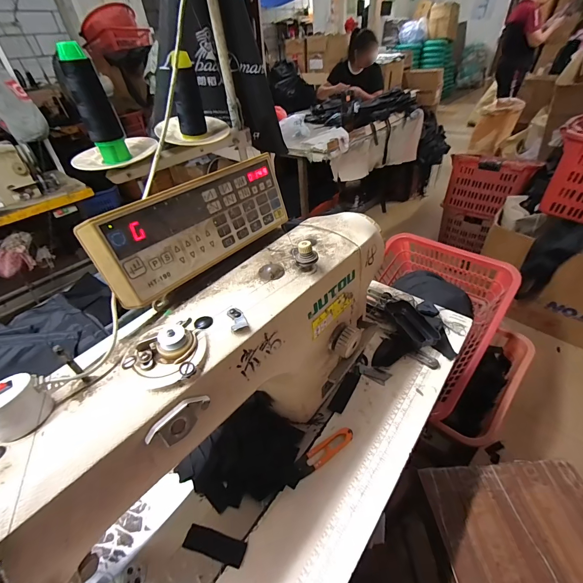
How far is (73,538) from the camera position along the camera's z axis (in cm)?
19.9

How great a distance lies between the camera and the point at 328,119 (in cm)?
182.8

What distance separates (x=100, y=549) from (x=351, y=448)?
316 millimetres

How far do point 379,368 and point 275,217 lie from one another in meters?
0.298

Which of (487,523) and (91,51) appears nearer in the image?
(487,523)

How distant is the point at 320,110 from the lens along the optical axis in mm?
2171

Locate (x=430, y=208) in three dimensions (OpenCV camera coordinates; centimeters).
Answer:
(105.9, -63.5, 228.8)

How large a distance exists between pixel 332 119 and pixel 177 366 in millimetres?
1964

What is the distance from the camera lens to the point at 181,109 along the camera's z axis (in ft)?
1.576

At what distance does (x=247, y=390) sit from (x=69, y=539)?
0.153 metres

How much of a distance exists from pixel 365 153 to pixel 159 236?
1562 millimetres

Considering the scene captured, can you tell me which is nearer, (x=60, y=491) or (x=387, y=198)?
(x=60, y=491)

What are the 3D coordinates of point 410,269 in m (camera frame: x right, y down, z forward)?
(0.406, -0.077, 1.027)

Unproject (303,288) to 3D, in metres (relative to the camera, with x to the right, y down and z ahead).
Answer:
(0.012, -0.003, 0.313)

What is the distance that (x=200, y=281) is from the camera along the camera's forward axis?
34.0 cm

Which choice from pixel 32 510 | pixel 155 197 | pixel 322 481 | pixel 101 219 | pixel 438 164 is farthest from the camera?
pixel 438 164

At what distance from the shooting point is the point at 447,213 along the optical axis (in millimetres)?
1782

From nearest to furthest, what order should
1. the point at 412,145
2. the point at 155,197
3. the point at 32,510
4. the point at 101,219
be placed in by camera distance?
the point at 32,510 < the point at 101,219 < the point at 155,197 < the point at 412,145

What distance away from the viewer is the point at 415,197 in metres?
2.424

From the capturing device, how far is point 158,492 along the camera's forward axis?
0.383 metres

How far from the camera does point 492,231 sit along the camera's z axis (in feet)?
4.409

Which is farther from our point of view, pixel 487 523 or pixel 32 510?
pixel 487 523

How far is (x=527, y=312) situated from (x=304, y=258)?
1.554 metres
